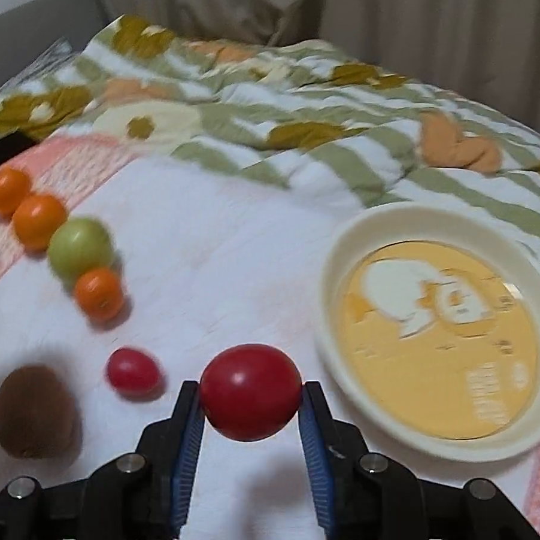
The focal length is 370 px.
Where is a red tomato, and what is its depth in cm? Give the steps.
Pixel: (248, 384)
Opposite edges: (200, 392), (301, 392)
Size in pixels = 301 - 200 = 101 px
Physical size ≈ 3.1 cm
Distance from the camera = focal length × physical size / size in pixels = 370 × 3.1 / 101 = 11.4 cm
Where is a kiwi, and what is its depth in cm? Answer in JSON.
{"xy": [36, 410], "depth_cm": 17.2}
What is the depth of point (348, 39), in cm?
105.0
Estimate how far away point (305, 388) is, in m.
0.113
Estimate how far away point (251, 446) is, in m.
0.190
